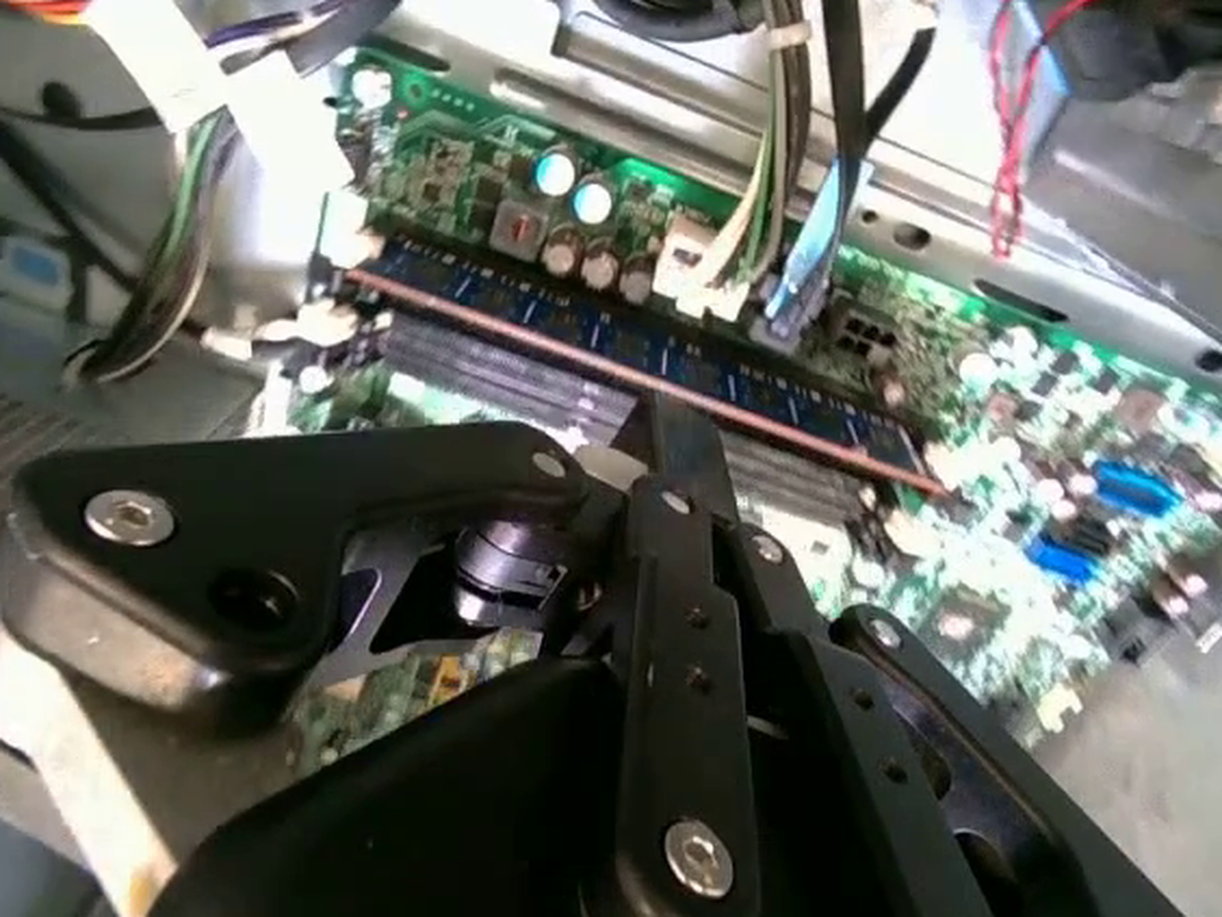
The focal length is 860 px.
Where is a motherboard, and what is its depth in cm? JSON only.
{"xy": [967, 469], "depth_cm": 22.1}
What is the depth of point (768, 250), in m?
0.151
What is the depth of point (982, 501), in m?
0.226
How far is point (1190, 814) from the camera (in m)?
0.212
